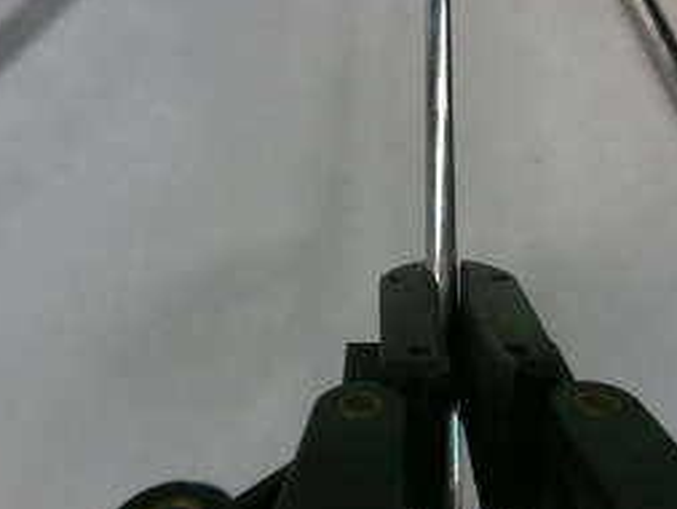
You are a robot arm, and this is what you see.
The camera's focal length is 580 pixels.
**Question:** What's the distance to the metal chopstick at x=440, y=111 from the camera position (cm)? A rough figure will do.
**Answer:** 14 cm

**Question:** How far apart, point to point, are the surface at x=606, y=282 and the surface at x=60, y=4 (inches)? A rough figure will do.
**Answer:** 6 in

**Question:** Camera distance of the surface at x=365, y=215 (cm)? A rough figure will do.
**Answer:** 14 cm

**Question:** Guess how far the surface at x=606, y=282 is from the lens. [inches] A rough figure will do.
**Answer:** 5 in

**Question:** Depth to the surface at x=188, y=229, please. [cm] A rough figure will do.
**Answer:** 14 cm

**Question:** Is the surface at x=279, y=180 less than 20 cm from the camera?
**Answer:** yes

